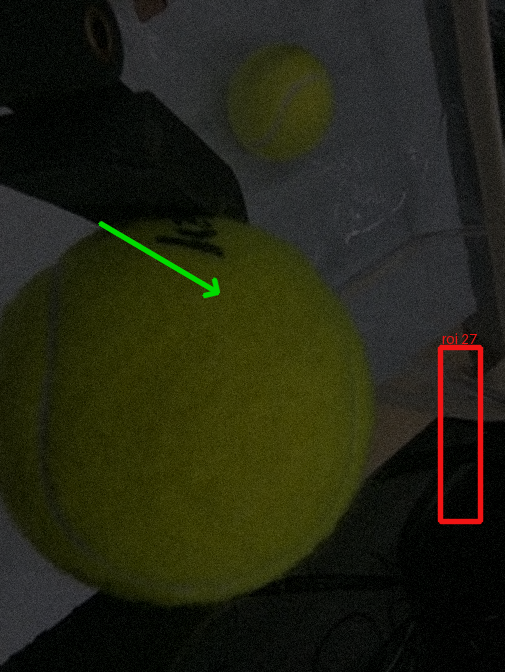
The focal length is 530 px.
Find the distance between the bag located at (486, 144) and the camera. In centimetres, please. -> 17.9 centimeters.
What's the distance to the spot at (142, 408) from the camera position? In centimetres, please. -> 7.0 centimeters.
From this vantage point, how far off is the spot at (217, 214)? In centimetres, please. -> 8.9 centimeters.
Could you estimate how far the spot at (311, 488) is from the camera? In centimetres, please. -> 7.8 centimeters.
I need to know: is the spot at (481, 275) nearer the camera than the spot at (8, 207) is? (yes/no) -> No.
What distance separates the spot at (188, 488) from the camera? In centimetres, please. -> 7.0 centimeters.
